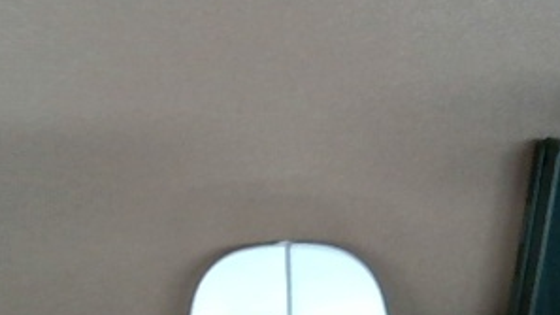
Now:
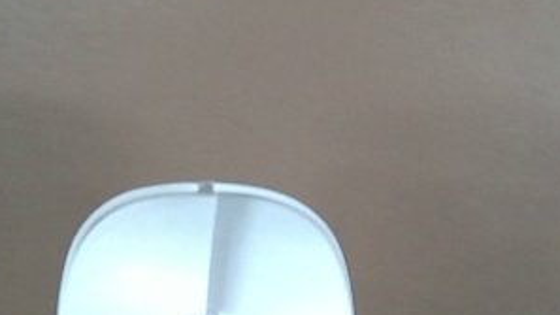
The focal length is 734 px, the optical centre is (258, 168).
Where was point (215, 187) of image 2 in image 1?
moved
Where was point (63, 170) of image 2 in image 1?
out of view
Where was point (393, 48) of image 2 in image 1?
out of view
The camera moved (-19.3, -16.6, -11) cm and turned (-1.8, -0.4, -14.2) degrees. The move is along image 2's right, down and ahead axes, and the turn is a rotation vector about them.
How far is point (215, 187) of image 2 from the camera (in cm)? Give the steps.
In image 1: it moved, so can't triangulate
Estimated depth ≈ 13.7 cm
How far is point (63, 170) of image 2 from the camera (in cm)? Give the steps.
In image 1: out of view, so can't triangulate
Estimated depth ≈ 30.5 cm
